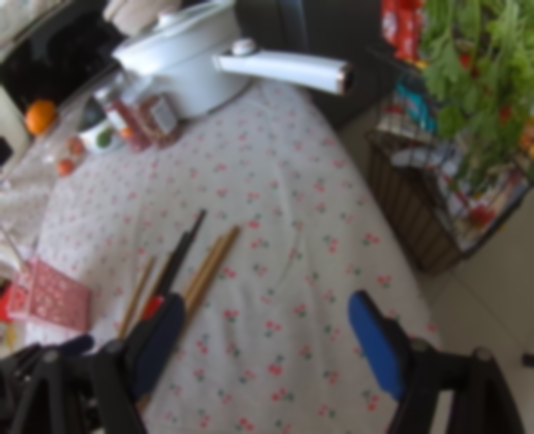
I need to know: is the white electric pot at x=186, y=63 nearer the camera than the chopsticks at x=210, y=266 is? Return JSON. {"estimate": false}
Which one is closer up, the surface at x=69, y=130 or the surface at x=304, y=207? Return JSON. {"estimate": "surface at x=304, y=207"}
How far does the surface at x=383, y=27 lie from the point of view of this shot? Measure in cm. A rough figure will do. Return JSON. {"estimate_cm": 24}
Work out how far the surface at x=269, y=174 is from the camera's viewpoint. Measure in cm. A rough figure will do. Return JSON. {"estimate_cm": 31}
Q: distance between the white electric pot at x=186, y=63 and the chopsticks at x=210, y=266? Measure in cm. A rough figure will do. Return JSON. {"estimate_cm": 30}
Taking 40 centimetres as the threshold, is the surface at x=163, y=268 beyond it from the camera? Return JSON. {"estimate": false}
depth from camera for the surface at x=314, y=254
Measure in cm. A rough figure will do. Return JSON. {"estimate_cm": 24}
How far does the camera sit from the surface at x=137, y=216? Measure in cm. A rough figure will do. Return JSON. {"estimate_cm": 32}
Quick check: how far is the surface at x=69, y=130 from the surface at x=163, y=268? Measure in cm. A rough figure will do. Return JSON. {"estimate_cm": 45}
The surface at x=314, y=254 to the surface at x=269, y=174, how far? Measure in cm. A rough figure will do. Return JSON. {"estimate_cm": 12}
